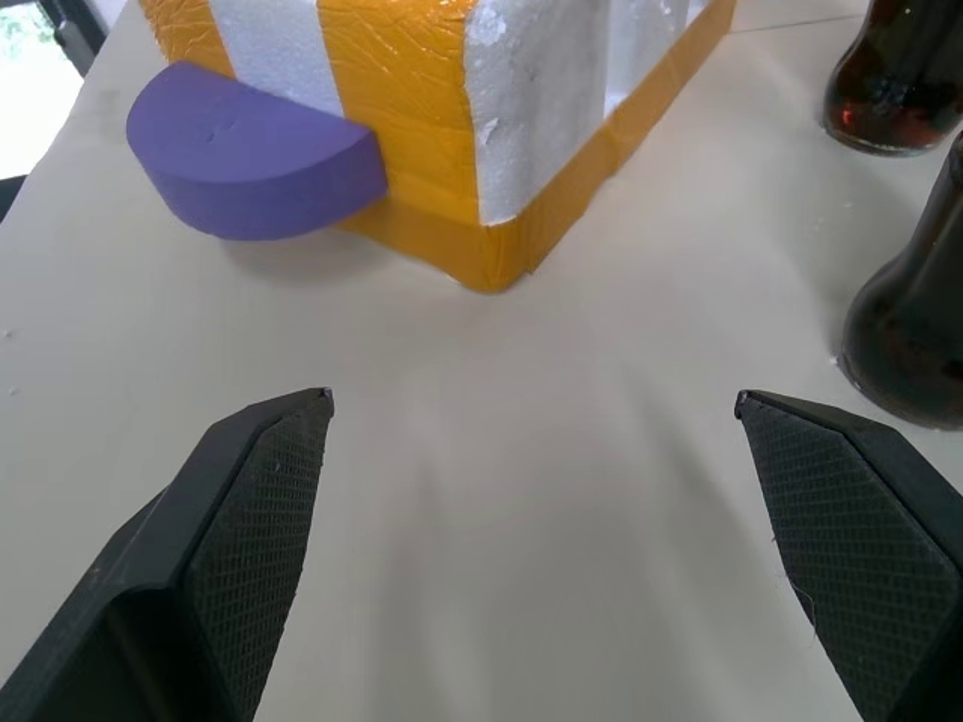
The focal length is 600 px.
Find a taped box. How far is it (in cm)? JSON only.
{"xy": [503, 109], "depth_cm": 17.8}
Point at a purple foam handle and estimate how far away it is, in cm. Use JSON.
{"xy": [249, 164], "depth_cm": 18.9}
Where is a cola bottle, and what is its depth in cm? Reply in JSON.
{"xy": [894, 94], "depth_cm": 23.7}
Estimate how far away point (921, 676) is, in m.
0.060
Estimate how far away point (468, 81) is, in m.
0.164
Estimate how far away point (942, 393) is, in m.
0.166
